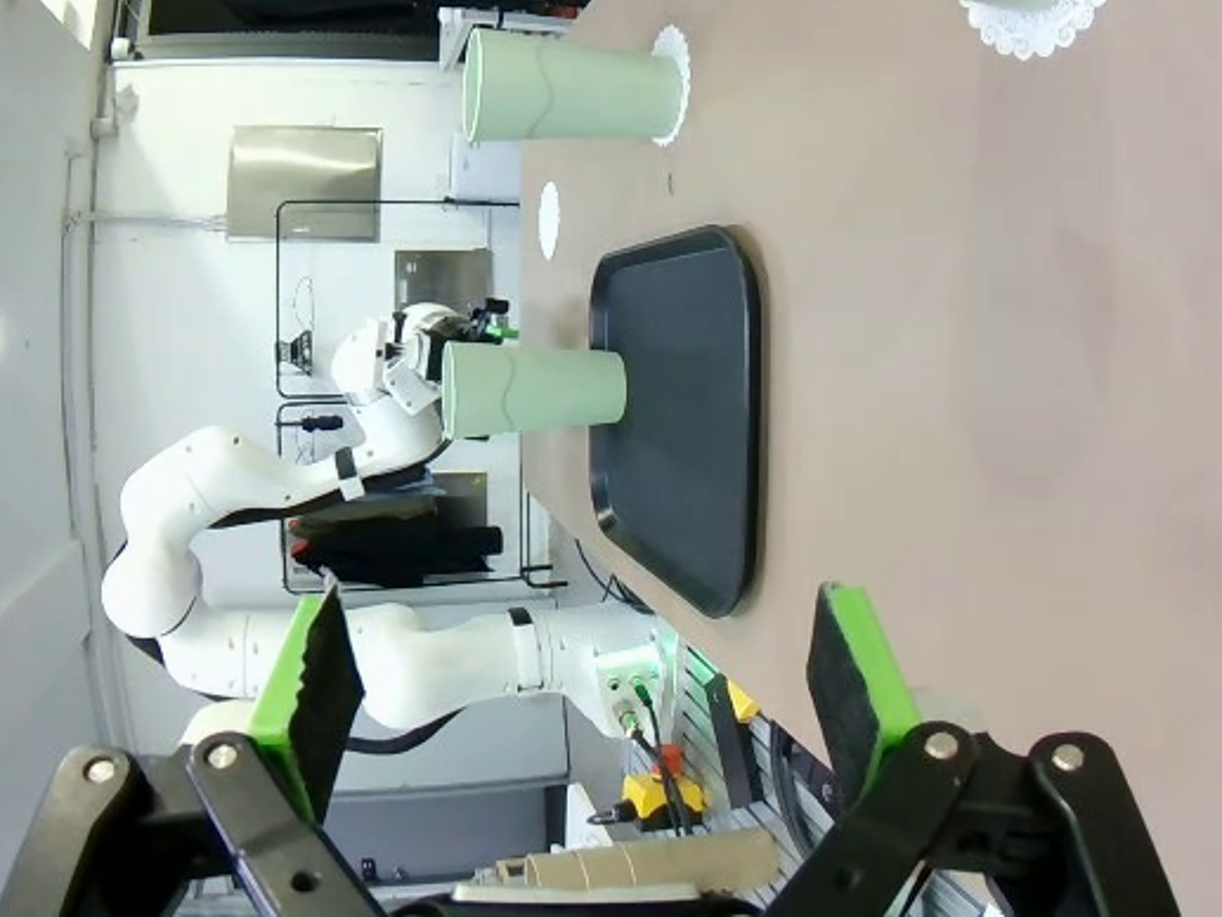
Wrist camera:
How wide is the mint-green cup at pixel (499,391), for grasping purposes? Round it. Answer in a sentence.

The mint-green cup at pixel (499,391) is roughly 7 centimeters across.

How long does the mint-green cup at pixel (499,391) measure from end to end? Round it. Answer in a sentence.

The length of the mint-green cup at pixel (499,391) is about 16 centimeters.

